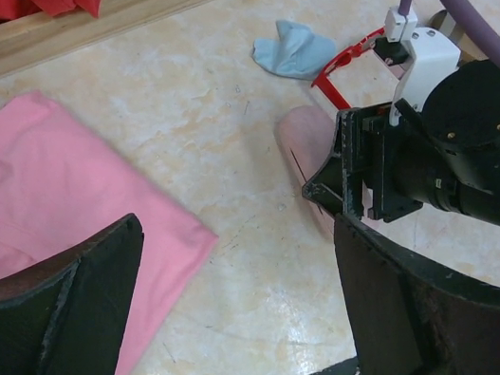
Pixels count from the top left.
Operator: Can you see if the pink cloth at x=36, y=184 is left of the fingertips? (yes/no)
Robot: yes
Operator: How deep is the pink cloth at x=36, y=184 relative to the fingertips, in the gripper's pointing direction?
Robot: 4.6 inches
